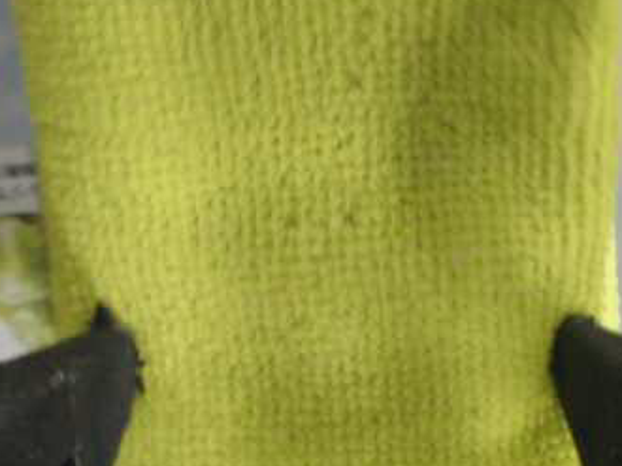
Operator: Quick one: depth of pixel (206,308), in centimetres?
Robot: about 15.9 cm
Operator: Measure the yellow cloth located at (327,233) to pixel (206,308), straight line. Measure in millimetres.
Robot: about 19 mm
